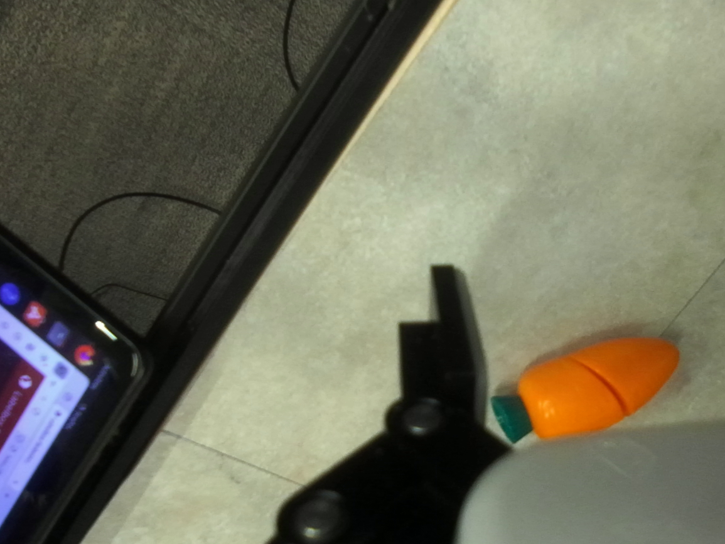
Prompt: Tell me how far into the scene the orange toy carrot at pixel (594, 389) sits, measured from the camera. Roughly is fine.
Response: 0.26 m

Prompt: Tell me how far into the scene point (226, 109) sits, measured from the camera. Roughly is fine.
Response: 1.02 m

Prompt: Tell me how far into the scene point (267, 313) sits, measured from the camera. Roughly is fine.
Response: 0.26 m

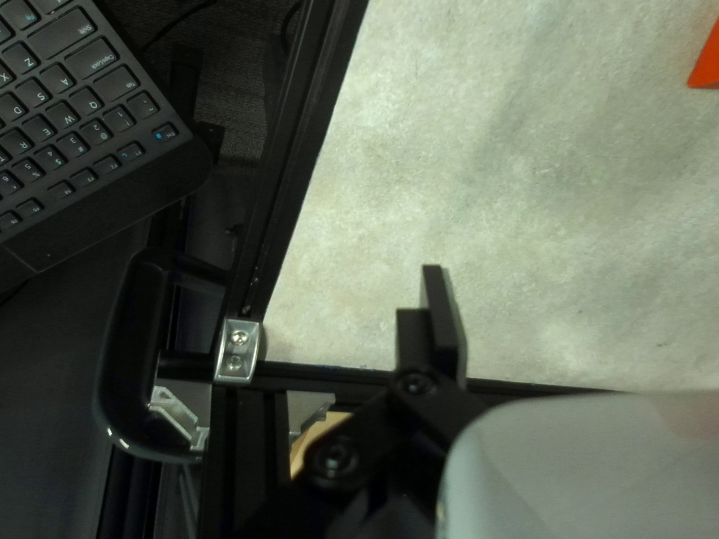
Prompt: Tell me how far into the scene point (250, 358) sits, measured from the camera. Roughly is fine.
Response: 0.29 m

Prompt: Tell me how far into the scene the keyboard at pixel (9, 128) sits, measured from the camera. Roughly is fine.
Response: 0.36 m

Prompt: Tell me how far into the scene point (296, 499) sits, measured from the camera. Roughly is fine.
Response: 0.09 m

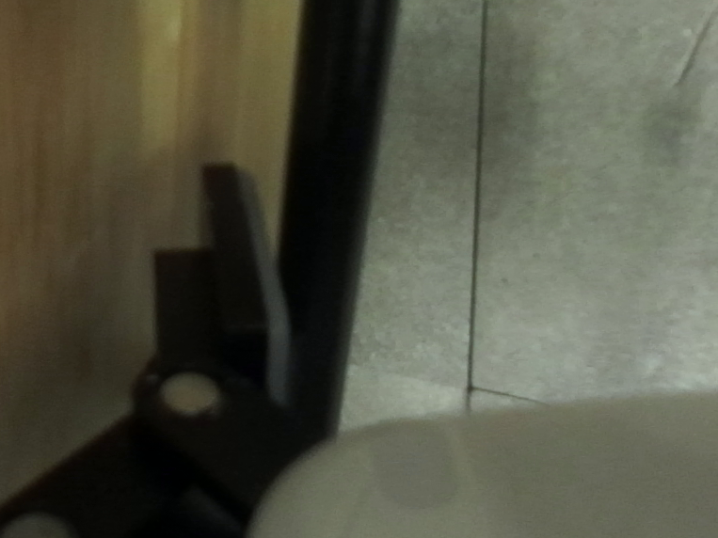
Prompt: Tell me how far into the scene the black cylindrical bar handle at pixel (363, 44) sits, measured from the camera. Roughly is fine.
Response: 0.12 m

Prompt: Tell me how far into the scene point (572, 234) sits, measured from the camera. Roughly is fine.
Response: 0.22 m

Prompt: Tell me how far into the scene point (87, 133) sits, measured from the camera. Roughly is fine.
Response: 0.12 m

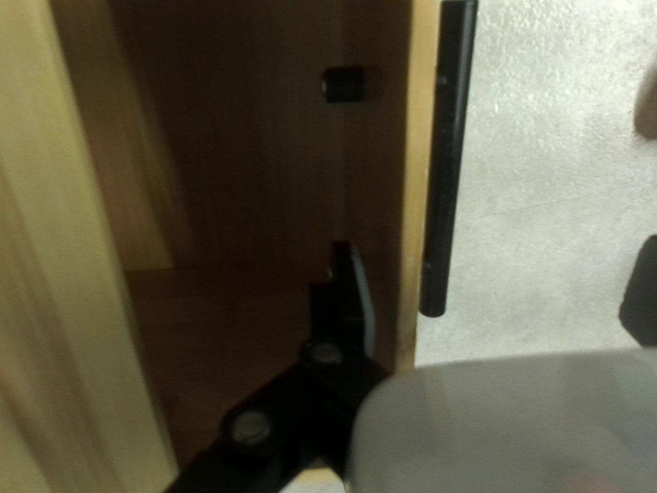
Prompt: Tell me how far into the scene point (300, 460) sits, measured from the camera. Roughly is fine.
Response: 0.10 m

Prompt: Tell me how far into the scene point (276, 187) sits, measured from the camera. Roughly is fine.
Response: 0.26 m

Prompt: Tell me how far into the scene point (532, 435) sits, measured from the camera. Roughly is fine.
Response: 0.07 m

